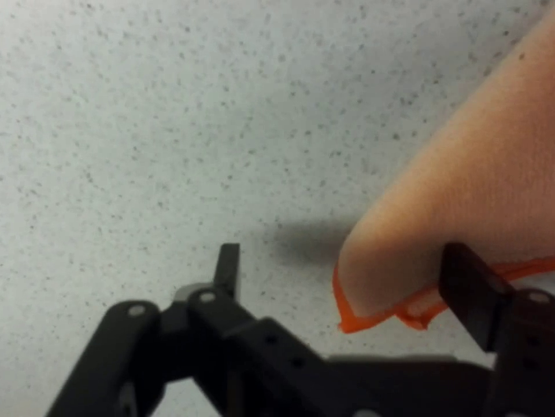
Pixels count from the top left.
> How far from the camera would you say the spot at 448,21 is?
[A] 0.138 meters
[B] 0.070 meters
A
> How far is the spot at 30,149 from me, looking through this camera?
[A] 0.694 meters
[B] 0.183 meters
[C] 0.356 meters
B
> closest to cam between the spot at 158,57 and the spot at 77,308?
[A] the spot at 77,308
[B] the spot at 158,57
B
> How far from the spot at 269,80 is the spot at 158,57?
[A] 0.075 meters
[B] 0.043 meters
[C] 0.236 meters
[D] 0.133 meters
B
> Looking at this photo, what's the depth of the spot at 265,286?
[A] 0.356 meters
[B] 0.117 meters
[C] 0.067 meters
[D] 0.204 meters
D
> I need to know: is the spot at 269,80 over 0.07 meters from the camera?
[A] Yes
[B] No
A
